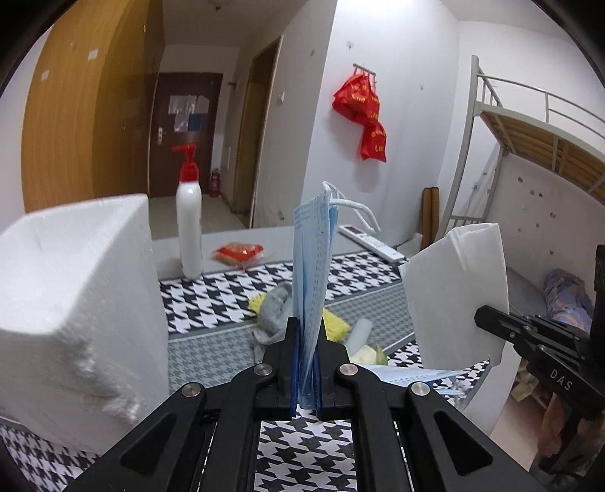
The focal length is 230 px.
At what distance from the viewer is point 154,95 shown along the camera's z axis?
2.226 meters

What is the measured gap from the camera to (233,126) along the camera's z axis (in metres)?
2.629

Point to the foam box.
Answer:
(79, 302)

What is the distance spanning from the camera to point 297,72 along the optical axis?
125.3 cm

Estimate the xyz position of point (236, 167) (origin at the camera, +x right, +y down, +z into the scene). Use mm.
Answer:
(-833, -1166, 2594)

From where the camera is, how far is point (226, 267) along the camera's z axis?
384 mm

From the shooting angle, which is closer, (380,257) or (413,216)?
(380,257)

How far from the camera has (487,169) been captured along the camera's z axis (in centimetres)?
156.2

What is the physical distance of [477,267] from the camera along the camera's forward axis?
14.5 centimetres

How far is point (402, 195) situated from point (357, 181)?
0.593 m

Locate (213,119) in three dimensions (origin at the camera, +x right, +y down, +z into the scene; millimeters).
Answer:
(-1413, -2247, 2934)

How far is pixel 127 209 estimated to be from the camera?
13.6 cm

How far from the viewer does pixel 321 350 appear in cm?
9.0

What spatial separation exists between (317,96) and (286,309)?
136.0 centimetres

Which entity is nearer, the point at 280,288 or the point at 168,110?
the point at 280,288

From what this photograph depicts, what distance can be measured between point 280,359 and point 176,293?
28.0cm

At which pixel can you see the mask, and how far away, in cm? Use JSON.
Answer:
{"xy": [312, 265], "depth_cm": 9.8}

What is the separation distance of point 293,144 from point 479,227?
1.516m

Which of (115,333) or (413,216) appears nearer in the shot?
(115,333)
